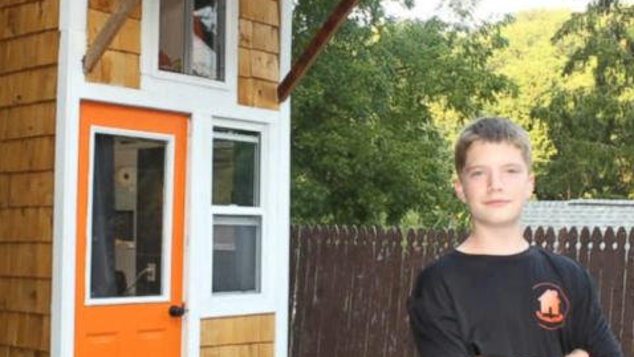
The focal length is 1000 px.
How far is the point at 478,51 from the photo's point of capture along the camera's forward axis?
17075mm

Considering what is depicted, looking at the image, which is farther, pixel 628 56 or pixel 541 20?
pixel 541 20

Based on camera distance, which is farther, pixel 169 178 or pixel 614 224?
pixel 614 224

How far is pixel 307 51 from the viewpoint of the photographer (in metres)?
6.80

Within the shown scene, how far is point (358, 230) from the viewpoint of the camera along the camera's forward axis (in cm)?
871

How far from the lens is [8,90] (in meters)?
5.94

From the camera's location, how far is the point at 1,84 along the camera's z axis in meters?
6.00

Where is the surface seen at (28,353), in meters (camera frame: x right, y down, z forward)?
(-1.65, 1.00, 5.66)

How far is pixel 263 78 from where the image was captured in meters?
6.80

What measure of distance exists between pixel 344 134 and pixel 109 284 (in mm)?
9114

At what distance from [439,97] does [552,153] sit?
8425 mm

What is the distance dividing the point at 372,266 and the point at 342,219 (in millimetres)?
6519

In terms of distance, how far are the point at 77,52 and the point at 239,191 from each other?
1611mm

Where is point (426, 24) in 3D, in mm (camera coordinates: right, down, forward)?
(1862, -2622, 17125)

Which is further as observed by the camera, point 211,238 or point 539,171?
point 539,171

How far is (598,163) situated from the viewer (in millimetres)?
22882

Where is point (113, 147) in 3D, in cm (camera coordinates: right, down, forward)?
(-120, -18, 588)

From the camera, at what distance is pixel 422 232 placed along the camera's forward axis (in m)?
8.23

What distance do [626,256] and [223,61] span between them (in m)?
3.18

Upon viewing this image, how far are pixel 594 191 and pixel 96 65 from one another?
19069mm

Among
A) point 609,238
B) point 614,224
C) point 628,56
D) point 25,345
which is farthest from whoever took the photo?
point 628,56

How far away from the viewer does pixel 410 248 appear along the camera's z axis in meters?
8.29

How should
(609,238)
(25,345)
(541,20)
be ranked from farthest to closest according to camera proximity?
(541,20) → (609,238) → (25,345)
